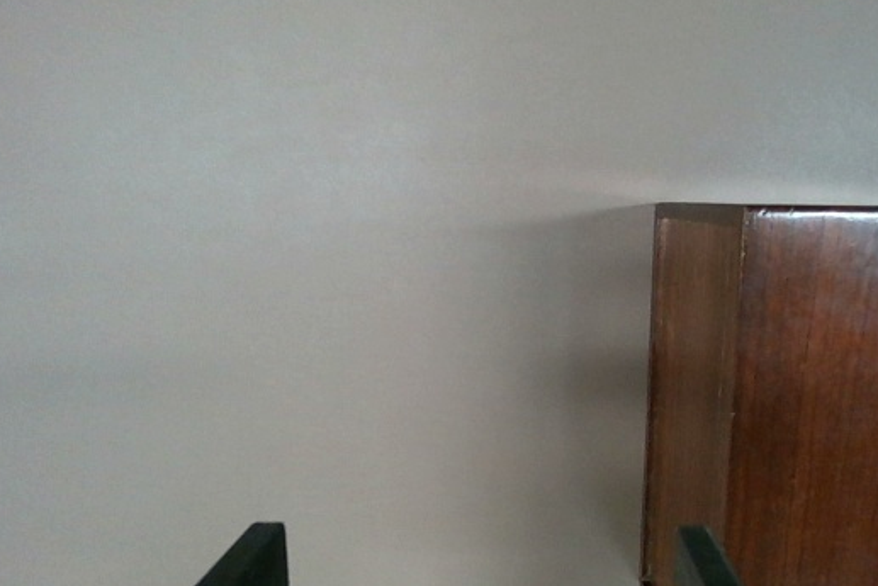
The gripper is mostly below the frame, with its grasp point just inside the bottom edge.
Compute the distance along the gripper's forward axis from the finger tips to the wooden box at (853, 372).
The wooden box: 19.5 centimeters.
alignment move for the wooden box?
Just 19.1 centimeters to the right and 1.2 centimeters up.
